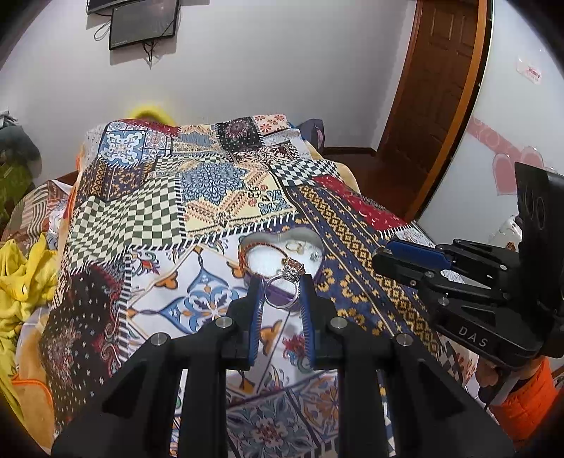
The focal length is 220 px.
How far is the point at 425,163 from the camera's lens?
1519 mm

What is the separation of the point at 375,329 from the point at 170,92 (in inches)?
57.51

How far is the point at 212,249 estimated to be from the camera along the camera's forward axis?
275mm

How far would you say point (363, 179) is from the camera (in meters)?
1.798

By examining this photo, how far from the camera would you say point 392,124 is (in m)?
1.763

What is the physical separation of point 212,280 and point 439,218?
1.259m

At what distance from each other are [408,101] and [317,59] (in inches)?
36.98

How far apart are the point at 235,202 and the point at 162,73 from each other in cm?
121.7

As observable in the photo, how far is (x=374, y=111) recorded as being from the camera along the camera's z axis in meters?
1.794

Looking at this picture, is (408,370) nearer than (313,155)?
Yes

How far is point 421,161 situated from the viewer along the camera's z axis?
155.0 cm

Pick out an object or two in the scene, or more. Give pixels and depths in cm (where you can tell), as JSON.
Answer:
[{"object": "purple heart-shaped tin", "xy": [317, 247], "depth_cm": 25.7}, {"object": "red ornament", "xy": [292, 269]}, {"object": "wooden door", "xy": [434, 88], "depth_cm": 120.0}]

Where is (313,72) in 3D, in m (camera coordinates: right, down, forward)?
(0.224, -1.139, 1.296)

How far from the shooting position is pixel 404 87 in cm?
147.5

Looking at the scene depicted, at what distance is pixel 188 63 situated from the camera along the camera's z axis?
923 mm

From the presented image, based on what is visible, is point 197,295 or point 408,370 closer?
point 408,370

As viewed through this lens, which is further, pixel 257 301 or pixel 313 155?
pixel 313 155

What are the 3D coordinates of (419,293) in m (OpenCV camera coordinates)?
(0.092, 0.045, 0.120)
